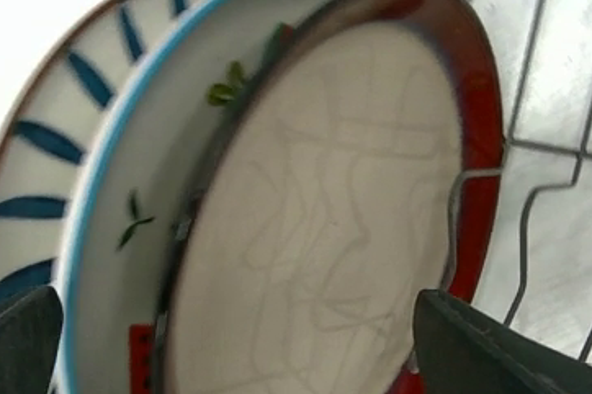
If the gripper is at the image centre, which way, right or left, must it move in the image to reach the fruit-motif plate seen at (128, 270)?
left
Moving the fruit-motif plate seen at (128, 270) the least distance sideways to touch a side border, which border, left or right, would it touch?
left
